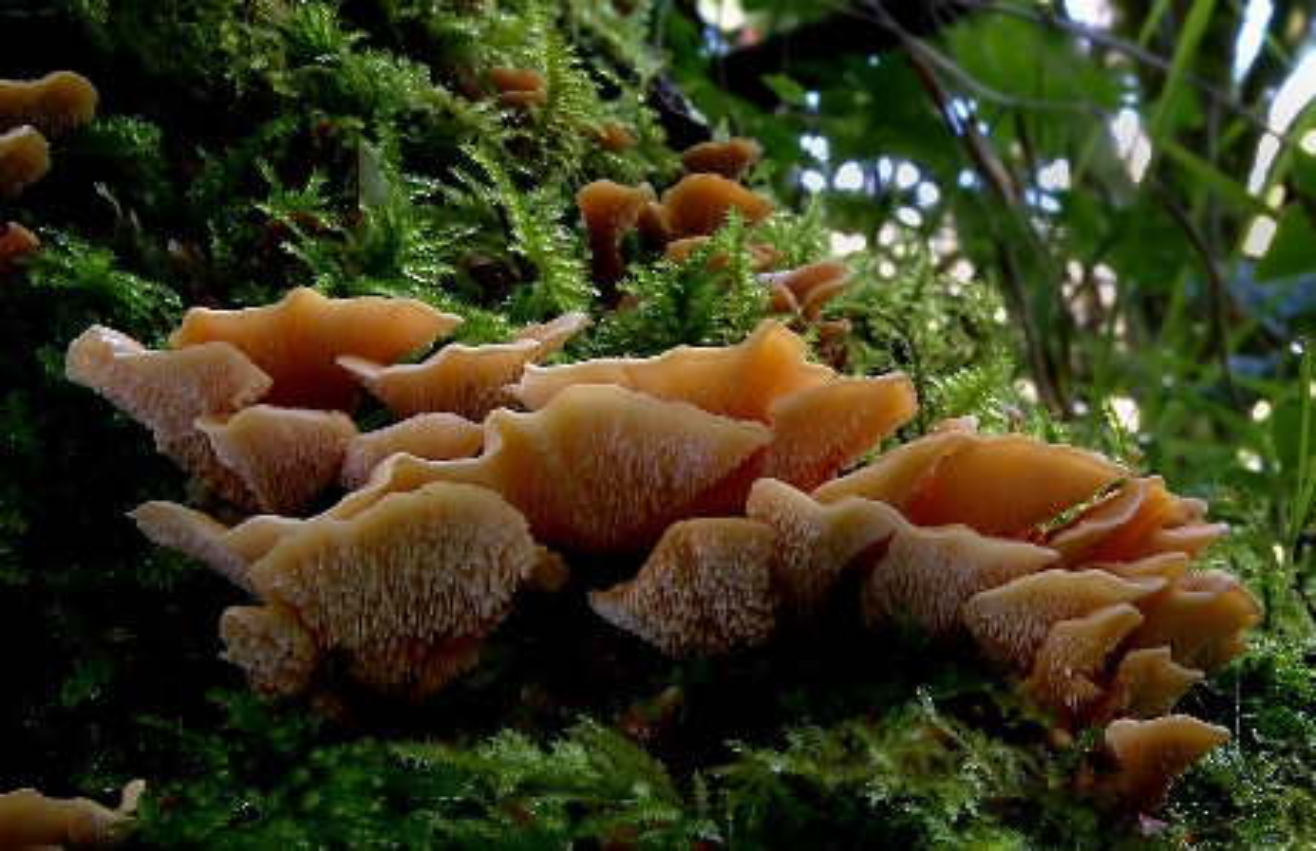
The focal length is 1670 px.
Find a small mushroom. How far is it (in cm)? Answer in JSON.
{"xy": [699, 590], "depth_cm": 19.0}
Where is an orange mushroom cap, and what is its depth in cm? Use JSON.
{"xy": [596, 465], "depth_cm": 18.9}
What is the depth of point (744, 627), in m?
0.196
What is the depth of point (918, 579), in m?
0.191
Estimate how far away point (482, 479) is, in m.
0.185
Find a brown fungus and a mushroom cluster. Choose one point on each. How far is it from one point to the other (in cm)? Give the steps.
Brown fungus: at (317, 340), depth ≈ 20.1 cm
Mushroom cluster: at (659, 505), depth ≈ 19.6 cm
Offset in the image plane ≈ 4.6 cm
Depth offset = 20.1 − 19.6 = 0.5 cm
Distance = √(offset in the image plane² + depth offset²) = √(4.6² + 0.5²) = 4.6 cm
